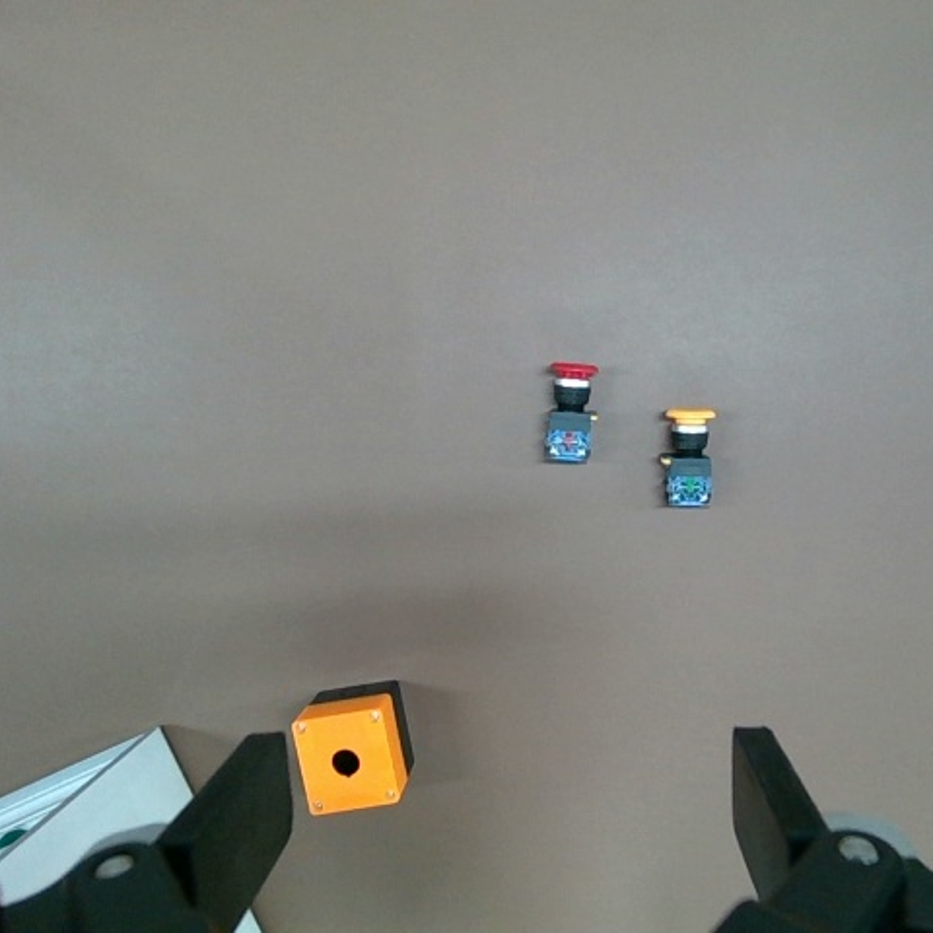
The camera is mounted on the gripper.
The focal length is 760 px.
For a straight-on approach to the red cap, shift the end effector 0.023 meters to the right and 0.087 meters up.
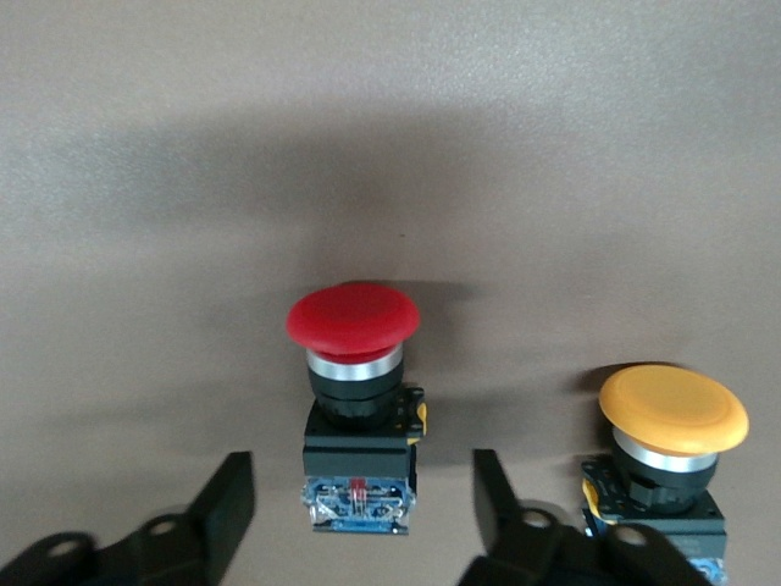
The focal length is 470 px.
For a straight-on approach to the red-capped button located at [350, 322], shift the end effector 0.001 meters to the left and 0.055 meters up.
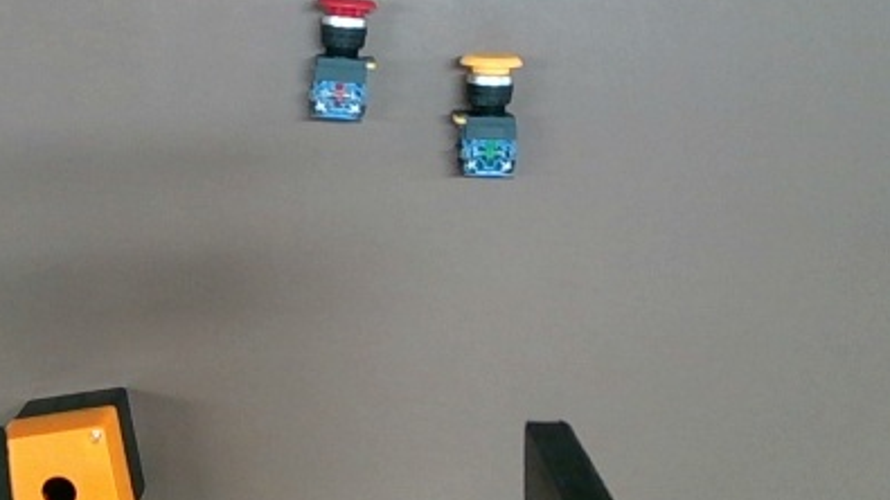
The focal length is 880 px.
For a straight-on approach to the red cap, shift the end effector 0.022 meters to the right and 0.088 meters up.
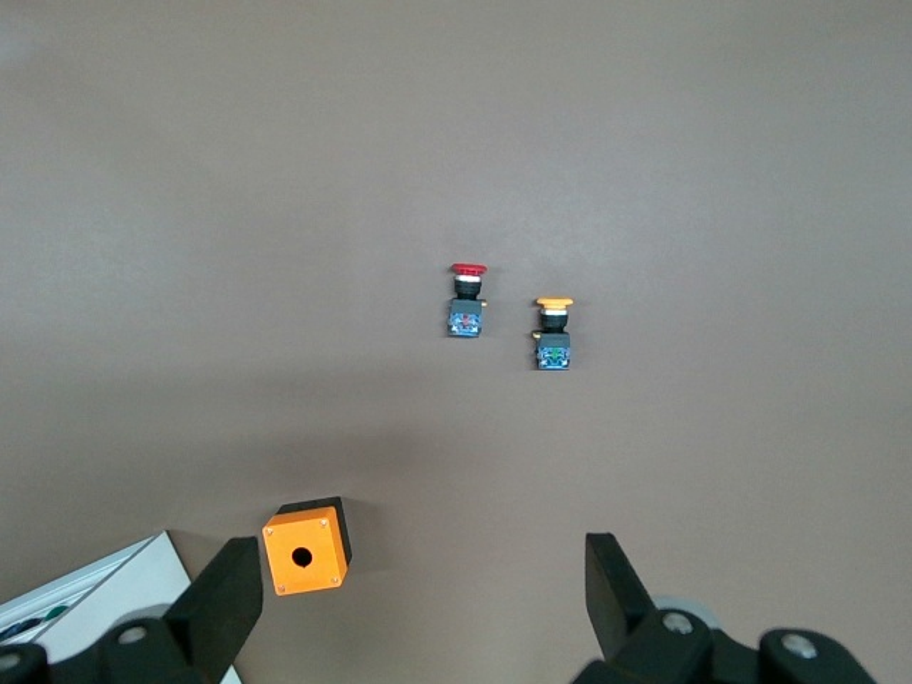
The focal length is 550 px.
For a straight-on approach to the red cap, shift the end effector 0.020 meters to the right and 0.089 meters up.
